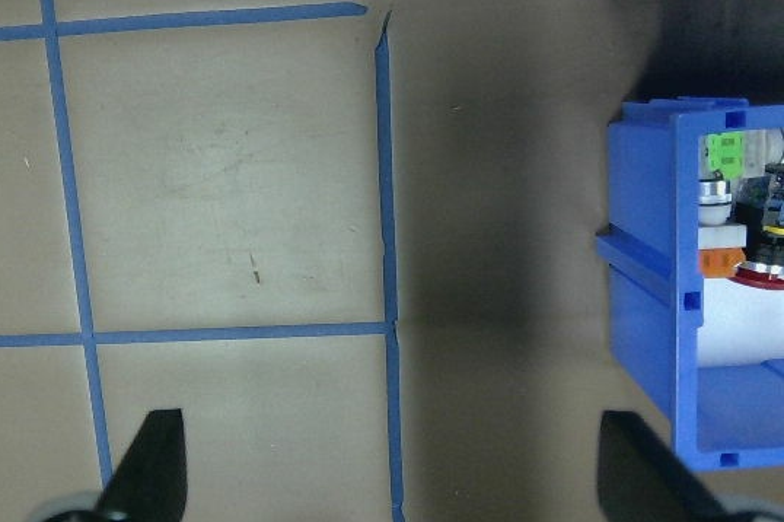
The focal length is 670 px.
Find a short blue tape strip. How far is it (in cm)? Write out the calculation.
Pixel: (222, 18)
Edge pixels: (57, 28), (367, 7)
Apparent size = sqrt((367 - 57)**2 + (28 - 7)**2) = 311 px
Physical size ~ 22.4 cm
Depth = focal length * physical size / apparent size = 670 * 22.4 / 311 = 48.3 cm
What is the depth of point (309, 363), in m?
0.527
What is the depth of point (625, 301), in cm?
47.4
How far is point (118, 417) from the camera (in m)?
0.547
